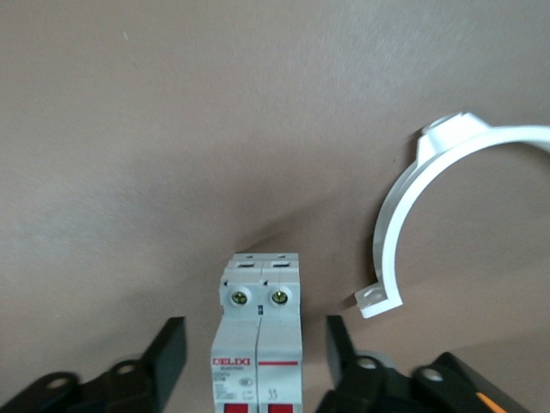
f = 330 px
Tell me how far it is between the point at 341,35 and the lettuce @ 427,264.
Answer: I can't see the lettuce here.
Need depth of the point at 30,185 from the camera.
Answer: 17.7 centimetres
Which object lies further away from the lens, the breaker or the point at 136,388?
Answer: the breaker
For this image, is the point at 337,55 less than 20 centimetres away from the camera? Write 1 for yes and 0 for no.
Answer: 1
